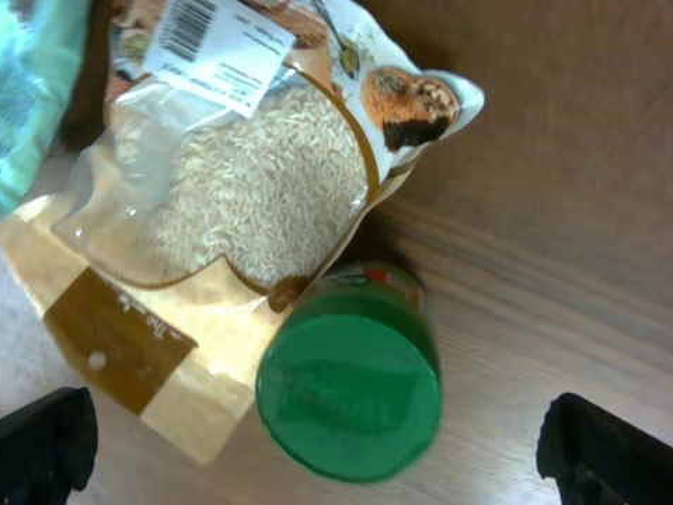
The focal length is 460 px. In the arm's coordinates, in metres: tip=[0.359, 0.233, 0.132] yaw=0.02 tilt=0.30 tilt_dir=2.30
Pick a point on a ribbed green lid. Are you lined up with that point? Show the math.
Ribbed green lid: pixel (348, 380)
Where the gripper would land: (347, 321)
Offset right in the image: about 0.001 m
Offset up in the image: about -0.021 m
Image right, in the arm's axes = (cos(yaw), sin(yaw)) = (cos(0.02), sin(0.02)) = (1.000, 0.020)
Image up, in the arm's axes = (-sin(yaw), cos(yaw)) = (-0.020, 1.000)
Move = offset right * image right + offset up * image up = 0.001 * (1.000, 0.020) + (-0.021) * (-0.020, 1.000) = (0.001, -0.021) m
Goal = tip + move = (0.359, 0.233) + (0.001, -0.021) = (0.360, 0.212) m
Length of the move = sqrt(0.001^2 + (-0.021)^2) = 0.021 m
Lined up (within 0.02 m)? 0.021 >= 0.02, so no
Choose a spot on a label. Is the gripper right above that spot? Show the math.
Label: pixel (218, 51)
Where the gripper would land: (347, 321)
Offset right in the image: about -0.060 m
Offset up in the image: about 0.095 m
Image right, in the arm's axes = (cos(yaw), sin(yaw)) = (cos(0.02), sin(0.02)) = (1.000, 0.020)
Image up, in the arm's axes = (-sin(yaw), cos(yaw)) = (-0.020, 1.000)
Move = offset right * image right + offset up * image up = -0.060 * (1.000, 0.020) + 0.095 * (-0.020, 1.000) = (-0.062, 0.094) m
Goal = tip + move = (0.359, 0.233) + (-0.062, 0.094) = (0.297, 0.327) m
Length of the move = sqrt((-0.062)^2 + 0.094^2) = 0.113 m
Lined up (within 0.02 m)? 0.113 >= 0.02, so no
